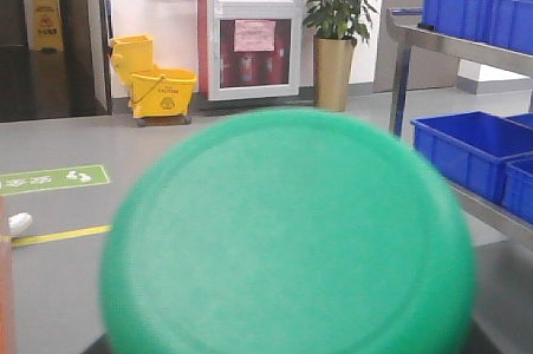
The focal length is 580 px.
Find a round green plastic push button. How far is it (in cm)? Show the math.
Location: (287, 271)
Endpoints: (102, 280), (473, 280)
Size in pixels = 473 - 102 = 371 px
Real size ~ 4.7 cm
Depth = focal length * real size / size in pixels = 580 * 4.7 / 371 = 7.3 cm
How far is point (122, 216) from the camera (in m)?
0.081
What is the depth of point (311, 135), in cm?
8.7
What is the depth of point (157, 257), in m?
0.076
